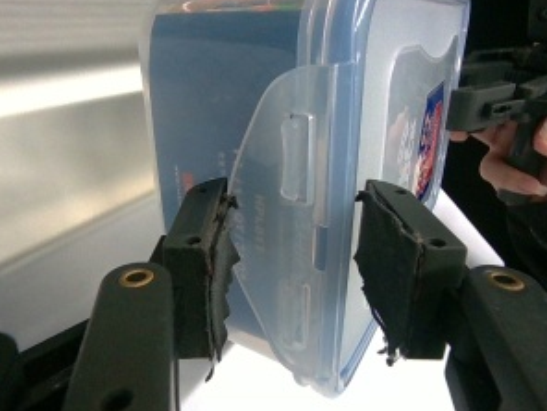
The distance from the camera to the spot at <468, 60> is 11.1in.
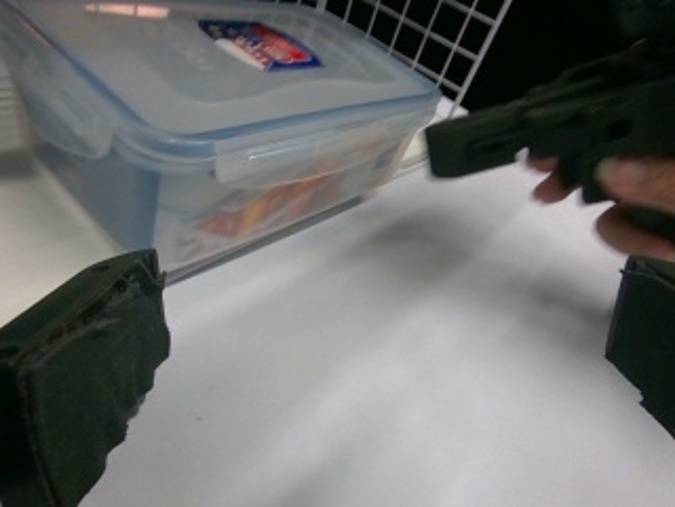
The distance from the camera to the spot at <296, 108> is 7.5in.
